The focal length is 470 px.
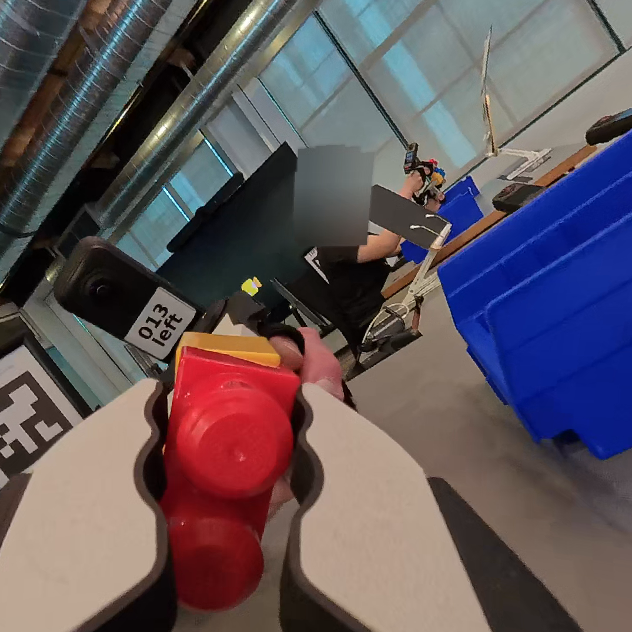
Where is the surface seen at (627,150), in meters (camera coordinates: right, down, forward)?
(0.211, -0.106, 0.417)

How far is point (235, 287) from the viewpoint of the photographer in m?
4.213

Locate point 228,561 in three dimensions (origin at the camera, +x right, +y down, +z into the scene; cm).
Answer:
(-2.0, 5.8, 10.1)

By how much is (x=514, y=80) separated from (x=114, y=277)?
17.413 ft

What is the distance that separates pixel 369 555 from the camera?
2.89 inches

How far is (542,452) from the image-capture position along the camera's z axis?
0.292 meters

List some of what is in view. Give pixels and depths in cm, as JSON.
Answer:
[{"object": "red block", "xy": [230, 437], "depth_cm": 10.1}]

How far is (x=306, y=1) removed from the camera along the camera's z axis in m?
4.933

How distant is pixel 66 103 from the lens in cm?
337.9

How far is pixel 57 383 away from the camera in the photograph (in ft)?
2.762

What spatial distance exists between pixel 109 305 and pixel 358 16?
5401 millimetres

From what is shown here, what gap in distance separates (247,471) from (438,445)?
30.1 cm

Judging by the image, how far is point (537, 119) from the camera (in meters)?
4.916

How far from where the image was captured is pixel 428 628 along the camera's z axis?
0.205 ft
